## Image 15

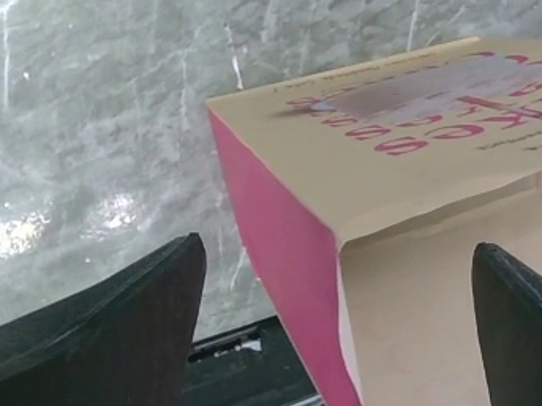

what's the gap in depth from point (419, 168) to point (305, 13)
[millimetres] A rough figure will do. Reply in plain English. Roughly 229 millimeters farther from the camera.
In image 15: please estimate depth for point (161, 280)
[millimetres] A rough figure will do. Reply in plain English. Approximately 123 millimeters.
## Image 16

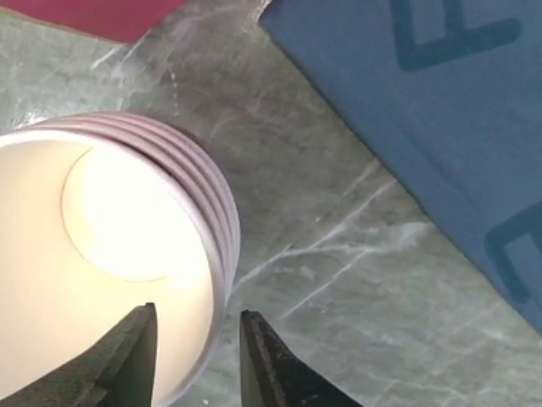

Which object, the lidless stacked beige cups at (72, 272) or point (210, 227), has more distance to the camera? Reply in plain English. The lidless stacked beige cups at (72, 272), it's more distant.
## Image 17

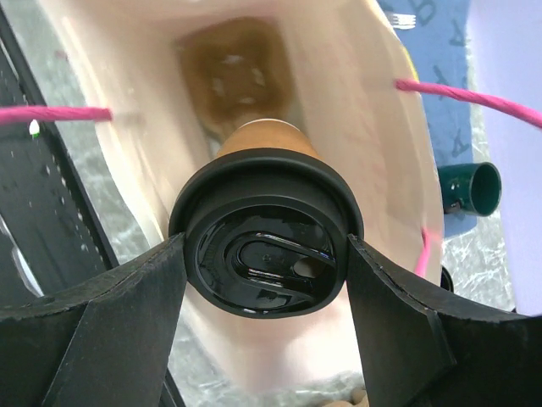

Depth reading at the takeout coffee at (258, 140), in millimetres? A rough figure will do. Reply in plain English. 161 millimeters or so.
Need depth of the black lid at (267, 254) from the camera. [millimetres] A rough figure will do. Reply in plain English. I'd estimate 143 millimeters.
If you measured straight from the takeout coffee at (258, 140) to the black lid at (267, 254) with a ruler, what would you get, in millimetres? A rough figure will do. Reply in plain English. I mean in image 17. Roughly 56 millimeters.
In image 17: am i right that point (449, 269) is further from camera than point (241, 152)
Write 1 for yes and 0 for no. 1
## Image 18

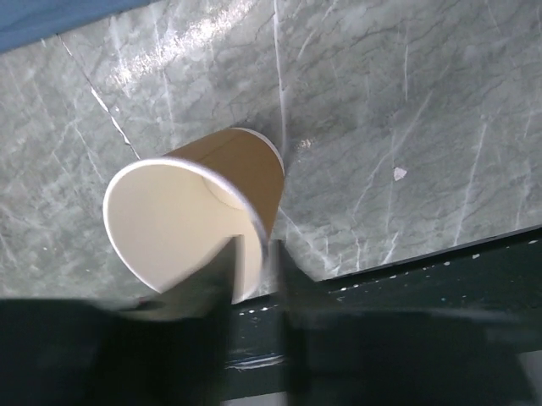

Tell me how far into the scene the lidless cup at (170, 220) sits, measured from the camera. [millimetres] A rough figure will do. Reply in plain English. Roughly 195 millimeters.
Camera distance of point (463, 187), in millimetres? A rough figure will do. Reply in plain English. I'd estimate 224 millimeters.
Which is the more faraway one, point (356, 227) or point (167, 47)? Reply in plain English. My answer is point (356, 227).
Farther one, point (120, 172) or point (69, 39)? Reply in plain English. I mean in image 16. Point (69, 39), I'd say.
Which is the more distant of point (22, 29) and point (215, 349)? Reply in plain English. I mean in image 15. Point (215, 349).
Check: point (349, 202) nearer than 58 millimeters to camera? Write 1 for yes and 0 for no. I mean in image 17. 0
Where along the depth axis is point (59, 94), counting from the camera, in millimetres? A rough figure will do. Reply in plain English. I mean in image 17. I'd estimate 331 millimeters.
